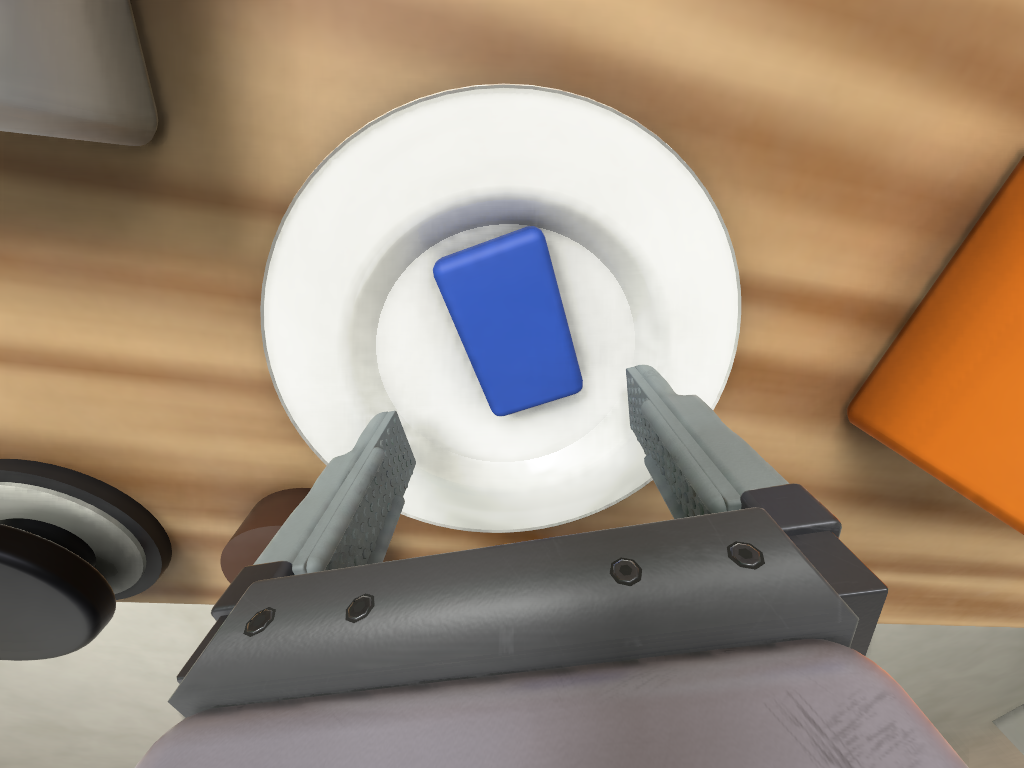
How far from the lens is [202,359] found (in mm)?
164

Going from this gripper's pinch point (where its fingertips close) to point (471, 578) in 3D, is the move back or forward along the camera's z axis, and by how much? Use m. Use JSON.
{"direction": "back", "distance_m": 0.093}

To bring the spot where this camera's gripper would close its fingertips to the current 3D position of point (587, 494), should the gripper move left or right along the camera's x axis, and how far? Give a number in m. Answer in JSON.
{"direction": "right", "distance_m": 0.040}

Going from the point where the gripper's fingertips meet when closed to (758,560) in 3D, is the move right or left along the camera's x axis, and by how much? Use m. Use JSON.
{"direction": "right", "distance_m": 0.035}

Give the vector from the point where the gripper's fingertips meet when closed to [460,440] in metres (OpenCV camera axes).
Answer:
(-0.028, 0.015, 0.036)

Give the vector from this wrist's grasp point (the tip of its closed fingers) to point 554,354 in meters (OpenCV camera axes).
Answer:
(0.017, -0.027, 0.000)

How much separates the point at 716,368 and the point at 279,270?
184 mm

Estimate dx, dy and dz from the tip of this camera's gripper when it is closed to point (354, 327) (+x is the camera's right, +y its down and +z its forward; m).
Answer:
(-0.066, -0.038, -0.004)

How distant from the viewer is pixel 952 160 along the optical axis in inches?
5.66

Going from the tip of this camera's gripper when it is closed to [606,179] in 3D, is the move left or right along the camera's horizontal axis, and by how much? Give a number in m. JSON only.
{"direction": "right", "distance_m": 0.032}

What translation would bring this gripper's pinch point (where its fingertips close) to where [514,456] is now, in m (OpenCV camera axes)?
(0.000, 0.025, 0.043)

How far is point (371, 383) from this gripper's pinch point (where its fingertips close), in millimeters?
69

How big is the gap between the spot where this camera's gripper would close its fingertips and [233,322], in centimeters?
12.9

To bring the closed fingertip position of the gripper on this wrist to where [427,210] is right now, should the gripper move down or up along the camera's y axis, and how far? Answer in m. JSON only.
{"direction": "up", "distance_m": 0.076}

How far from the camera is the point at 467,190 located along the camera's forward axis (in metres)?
0.125

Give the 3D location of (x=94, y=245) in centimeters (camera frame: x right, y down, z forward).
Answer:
(-16.2, -5.4, 14.0)

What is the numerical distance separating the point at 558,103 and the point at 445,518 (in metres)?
0.190

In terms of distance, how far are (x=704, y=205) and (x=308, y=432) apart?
0.617 feet

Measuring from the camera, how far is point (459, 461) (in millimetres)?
192

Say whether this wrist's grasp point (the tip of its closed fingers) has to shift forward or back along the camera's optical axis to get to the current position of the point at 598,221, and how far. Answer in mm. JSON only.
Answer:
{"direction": "back", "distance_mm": 19}
